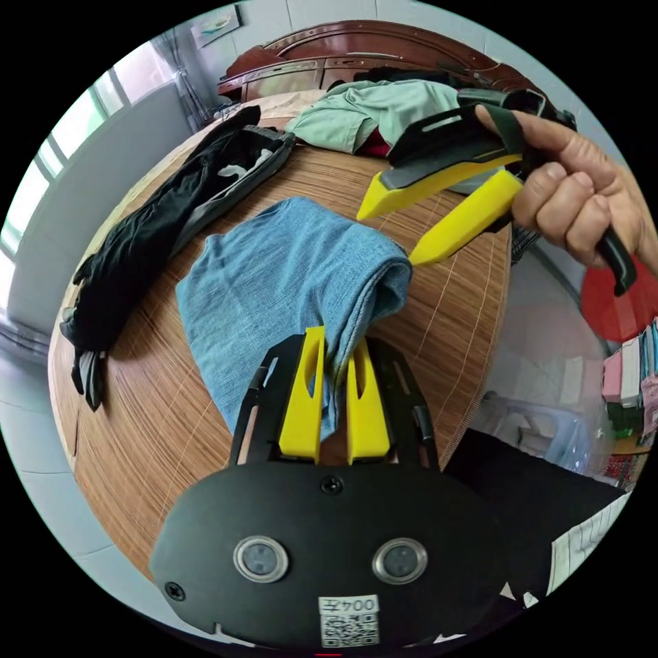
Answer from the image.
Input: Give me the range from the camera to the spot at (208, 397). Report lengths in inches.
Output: approx. 11.5 in
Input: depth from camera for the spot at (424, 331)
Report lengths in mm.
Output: approx. 295 mm
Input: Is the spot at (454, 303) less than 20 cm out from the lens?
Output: no
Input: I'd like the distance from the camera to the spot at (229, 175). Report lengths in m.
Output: approx. 0.392 m
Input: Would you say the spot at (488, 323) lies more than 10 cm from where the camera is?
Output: yes
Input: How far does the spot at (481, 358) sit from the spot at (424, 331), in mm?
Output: approx. 119 mm
